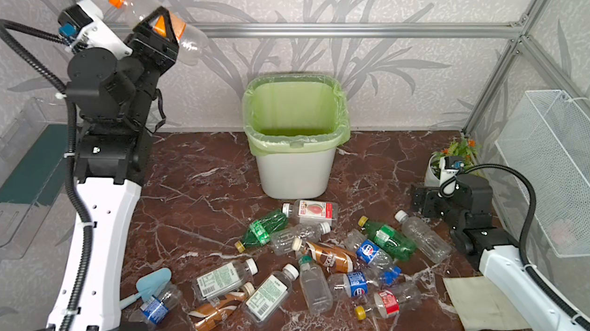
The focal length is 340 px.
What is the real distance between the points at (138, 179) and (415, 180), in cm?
87.7
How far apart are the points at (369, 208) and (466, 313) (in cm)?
35.6
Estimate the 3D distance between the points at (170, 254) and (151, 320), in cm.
19.0
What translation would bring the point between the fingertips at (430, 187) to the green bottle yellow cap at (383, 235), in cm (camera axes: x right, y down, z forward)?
-10.4, 13.1, 5.1
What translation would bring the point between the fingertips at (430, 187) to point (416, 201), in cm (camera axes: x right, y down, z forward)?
-6.2, 2.6, -7.4
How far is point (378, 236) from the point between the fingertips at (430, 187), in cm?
18.7
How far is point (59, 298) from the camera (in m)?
0.396
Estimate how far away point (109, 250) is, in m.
0.414
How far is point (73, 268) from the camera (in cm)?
40.4
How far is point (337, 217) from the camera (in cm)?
98.8
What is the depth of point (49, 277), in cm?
81.6
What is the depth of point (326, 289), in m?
0.829
